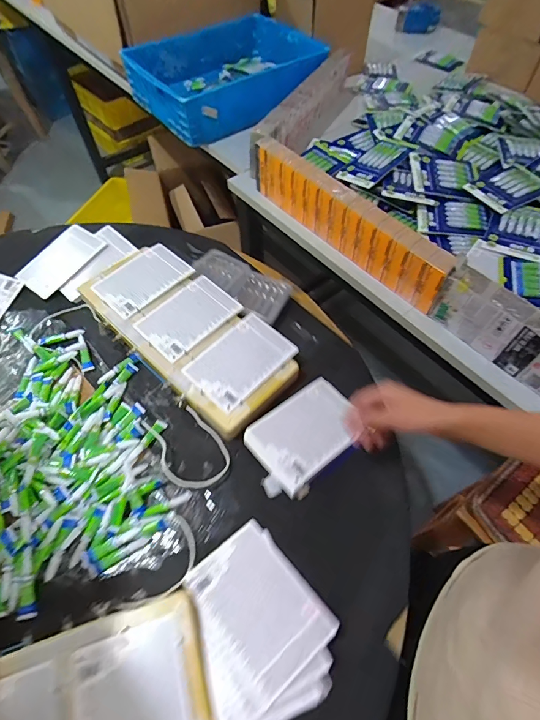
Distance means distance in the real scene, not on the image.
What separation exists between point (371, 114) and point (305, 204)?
0.478 metres

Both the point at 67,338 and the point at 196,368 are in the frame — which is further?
the point at 67,338

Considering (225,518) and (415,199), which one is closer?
(225,518)

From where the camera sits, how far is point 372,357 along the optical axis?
1.584m

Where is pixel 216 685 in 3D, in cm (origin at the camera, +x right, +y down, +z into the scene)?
(-5.9, 36.1, 42.0)

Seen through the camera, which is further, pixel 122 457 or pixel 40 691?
pixel 122 457

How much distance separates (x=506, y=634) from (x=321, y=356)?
0.481m

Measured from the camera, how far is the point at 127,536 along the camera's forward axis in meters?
0.526

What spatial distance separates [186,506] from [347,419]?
0.878 feet

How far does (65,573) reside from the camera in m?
0.515

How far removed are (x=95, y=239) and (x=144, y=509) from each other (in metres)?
0.580

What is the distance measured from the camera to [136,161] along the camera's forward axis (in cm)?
233.3

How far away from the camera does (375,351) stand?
1.651 m

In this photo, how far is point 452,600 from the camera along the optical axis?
0.415m

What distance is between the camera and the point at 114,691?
0.413 metres

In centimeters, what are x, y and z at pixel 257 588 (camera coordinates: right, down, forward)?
(-1.6, 29.1, 48.4)

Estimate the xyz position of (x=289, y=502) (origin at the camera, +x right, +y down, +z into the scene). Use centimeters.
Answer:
(2.8, 20.8, 55.1)

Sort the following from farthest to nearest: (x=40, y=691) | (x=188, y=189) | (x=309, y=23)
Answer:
1. (x=188, y=189)
2. (x=309, y=23)
3. (x=40, y=691)

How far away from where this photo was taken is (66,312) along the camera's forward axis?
2.437 feet

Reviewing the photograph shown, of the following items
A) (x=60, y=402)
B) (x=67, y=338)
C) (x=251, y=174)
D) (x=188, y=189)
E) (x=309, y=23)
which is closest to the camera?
(x=60, y=402)

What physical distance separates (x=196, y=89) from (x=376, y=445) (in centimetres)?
126.4

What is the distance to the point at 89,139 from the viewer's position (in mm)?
2044

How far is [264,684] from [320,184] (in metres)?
0.800
